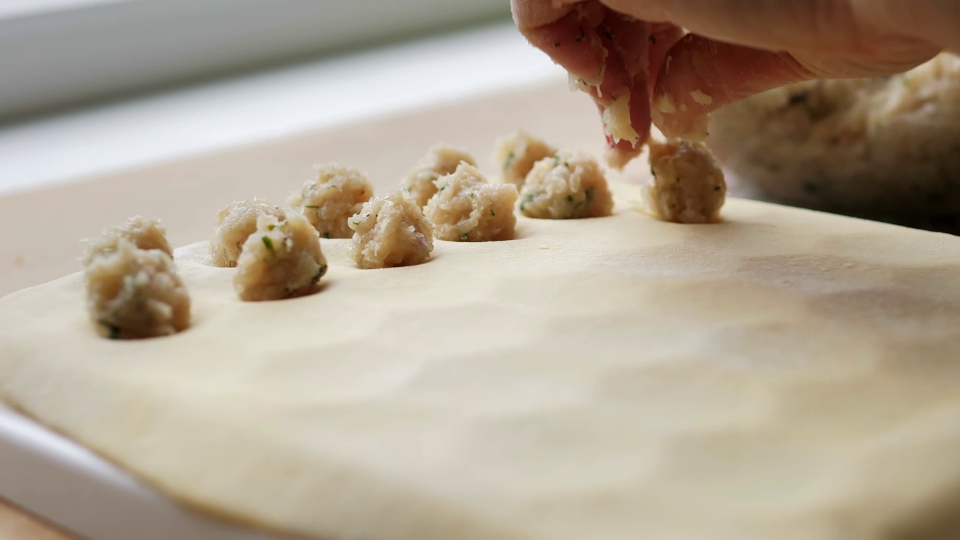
Prompt: What is the direct line distance between the ball of filling at <136, 292> and the meat filling with green herb at <280, 260>?
Response: Around 3.1 cm.

Prompt: To pick up the meat filling with green herb at <280, 260>, how wide is it across?
Response: Around 2.1 cm.

Prompt: Verify: width of the ball of filling at <136, 292> > 4.1 cm?
Response: No.

Prompt: What's the distance to the ball of filling at <136, 292> from the camera position?
Response: Around 31.1 cm.

